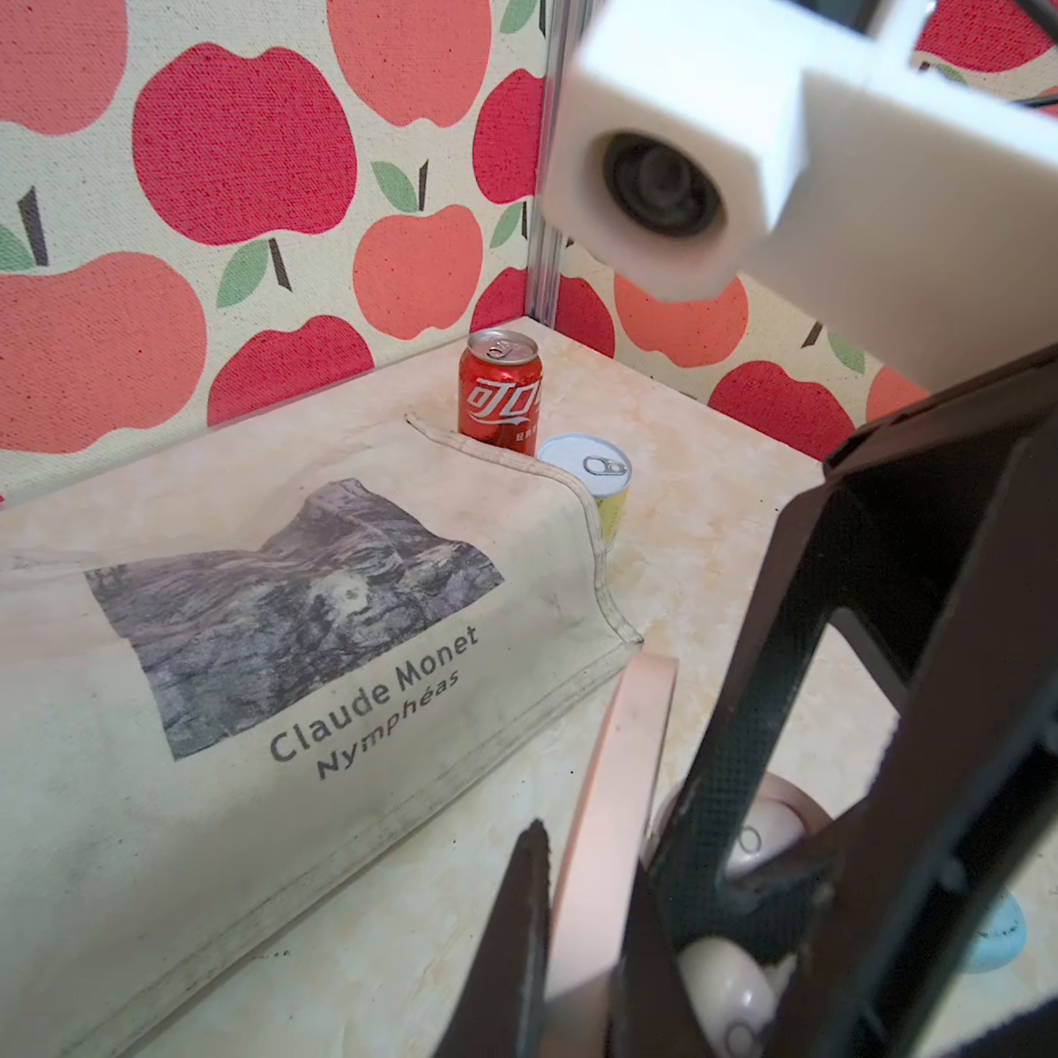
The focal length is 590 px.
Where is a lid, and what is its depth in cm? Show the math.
Pixel: (581, 453)
Endpoints: (554, 437), (627, 486)
Span in pixels = √((627 − 554)² + (486 − 437)²) = 88 px
True span ≈ 7.1 cm
Depth = focal length × true span ÷ span in pixels = 590 × 7.1 ÷ 88 = 47.6 cm
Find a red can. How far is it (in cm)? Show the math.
Pixel: (499, 361)
Endpoints: (459, 387), (540, 393)
Span in pixels = √((540 − 459)² + (393 − 387)²) = 81 px
True span ≈ 6.1 cm
Depth = focal length × true span ÷ span in pixels = 590 × 6.1 ÷ 81 = 44.4 cm
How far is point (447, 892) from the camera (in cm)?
28.0
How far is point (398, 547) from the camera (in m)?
0.334
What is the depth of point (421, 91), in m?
0.585
